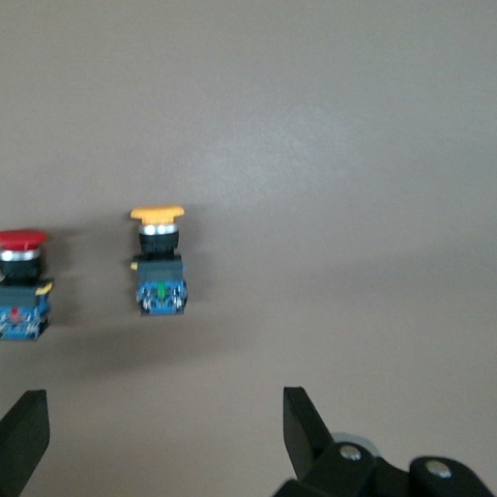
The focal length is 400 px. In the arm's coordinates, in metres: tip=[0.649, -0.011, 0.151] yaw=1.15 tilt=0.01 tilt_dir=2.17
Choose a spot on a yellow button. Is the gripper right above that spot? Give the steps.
Yellow button: at (159, 264)
Spot straight below the gripper: (174, 312)
Gap right in the image ≈ -0.010 m
Gap up in the image ≈ 0.036 m
Image right, in the arm's axes = (cos(yaw), sin(yaw)) = (cos(1.15), sin(1.15)) = (0.408, 0.913)
Image up, in the arm's axes = (-sin(yaw), cos(yaw)) = (-0.913, 0.408)
Move = gap right × image right + gap up × image up = -0.010 × (0.408, 0.913) + 0.036 × (-0.913, 0.408) = (-0.037, 0.006) m
New position = tip + move = (0.649, -0.011) + (-0.037, 0.006) = (0.612, -0.005) m
Distance to move = √((-0.037)² + 0.006²) = 0.037 m
Lined up (within 0.02 m)? 0.037 ≥ 0.02, so no
